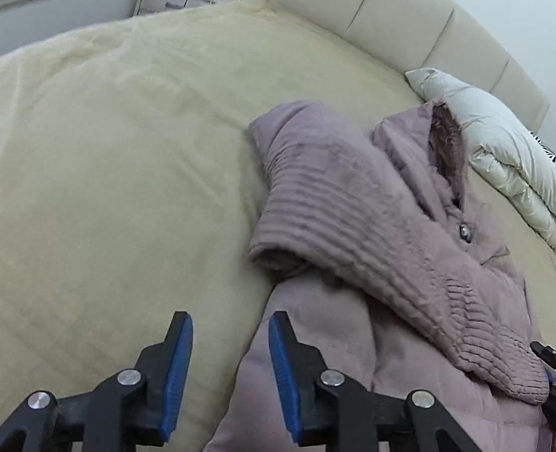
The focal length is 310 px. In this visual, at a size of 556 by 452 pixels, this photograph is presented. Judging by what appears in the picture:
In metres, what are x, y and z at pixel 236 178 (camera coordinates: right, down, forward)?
(-0.033, -0.039, 0.247)

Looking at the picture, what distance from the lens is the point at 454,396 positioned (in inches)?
5.88

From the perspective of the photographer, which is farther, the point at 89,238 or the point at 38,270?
the point at 89,238

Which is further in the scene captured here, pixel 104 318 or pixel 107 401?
pixel 104 318

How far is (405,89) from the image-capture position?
126.2 centimetres

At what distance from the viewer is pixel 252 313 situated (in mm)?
173

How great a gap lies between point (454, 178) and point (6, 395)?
1.995ft

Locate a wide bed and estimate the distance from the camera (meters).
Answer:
[38, 193], 0.156 meters

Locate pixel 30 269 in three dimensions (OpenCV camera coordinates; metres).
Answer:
(-0.133, 0.023, 0.127)

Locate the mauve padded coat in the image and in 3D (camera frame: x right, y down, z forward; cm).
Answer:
[405, 304], at (7.5, 4.4, 16.4)

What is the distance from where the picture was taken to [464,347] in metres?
0.169

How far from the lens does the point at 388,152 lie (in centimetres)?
39.9

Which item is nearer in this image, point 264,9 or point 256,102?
point 256,102

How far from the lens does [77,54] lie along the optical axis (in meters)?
0.289

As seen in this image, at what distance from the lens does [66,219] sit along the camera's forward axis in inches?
6.16

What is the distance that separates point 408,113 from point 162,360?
544mm

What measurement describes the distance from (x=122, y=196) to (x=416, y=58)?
1.820 metres

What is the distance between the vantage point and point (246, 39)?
0.611m

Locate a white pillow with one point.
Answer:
(501, 142)

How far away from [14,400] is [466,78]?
210.2cm
